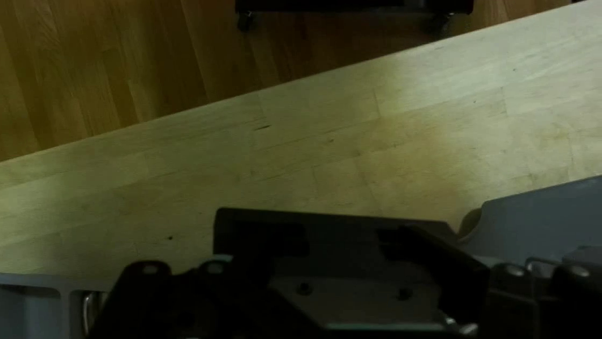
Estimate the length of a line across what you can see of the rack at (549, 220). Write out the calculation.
True size: about 4.7 cm
Edge pixels: (527, 191), (542, 258)
Size in the image = sqrt((542 - 527)^2 + (258 - 191)^2) = 69 px
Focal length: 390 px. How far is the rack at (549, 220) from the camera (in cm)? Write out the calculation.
Distance from the camera = focal length * true size / size in the image = 390 * 4.7 / 69 = 26.6 cm
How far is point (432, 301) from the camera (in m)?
0.135
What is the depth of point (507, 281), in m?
0.112
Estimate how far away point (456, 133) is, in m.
0.297
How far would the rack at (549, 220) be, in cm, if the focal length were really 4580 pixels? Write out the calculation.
Distance from the camera = focal length * true size / size in the image = 4580 * 4.7 / 69 = 312.0 cm
